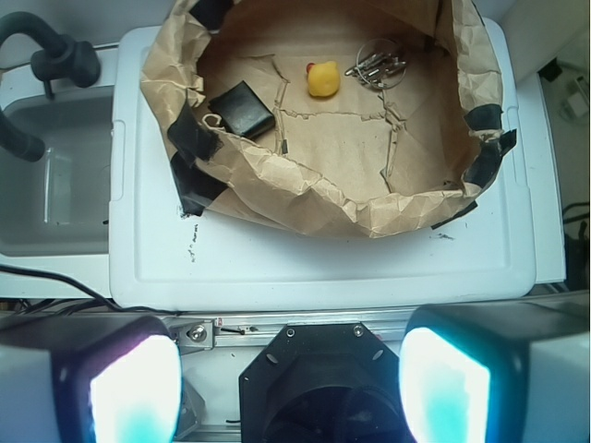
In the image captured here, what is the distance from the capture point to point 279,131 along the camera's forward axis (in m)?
0.310

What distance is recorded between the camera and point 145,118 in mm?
325

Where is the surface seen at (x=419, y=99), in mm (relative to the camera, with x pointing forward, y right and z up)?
(308, 144, 131)

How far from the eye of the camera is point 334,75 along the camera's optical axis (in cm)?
30.4

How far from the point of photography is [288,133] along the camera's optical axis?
0.310 metres

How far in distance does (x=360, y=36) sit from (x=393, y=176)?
15.5cm

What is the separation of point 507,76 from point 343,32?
0.621ft

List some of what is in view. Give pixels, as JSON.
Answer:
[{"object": "duck", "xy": [323, 79]}]

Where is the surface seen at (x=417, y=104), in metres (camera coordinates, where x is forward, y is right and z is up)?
(0.308, 0.142, 0.125)

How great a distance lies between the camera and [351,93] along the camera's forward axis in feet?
1.032

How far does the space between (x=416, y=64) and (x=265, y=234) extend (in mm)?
240

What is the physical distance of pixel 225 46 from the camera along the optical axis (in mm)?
319

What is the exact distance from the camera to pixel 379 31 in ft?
1.021

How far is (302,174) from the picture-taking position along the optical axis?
0.647 ft

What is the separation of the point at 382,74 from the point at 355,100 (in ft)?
0.133
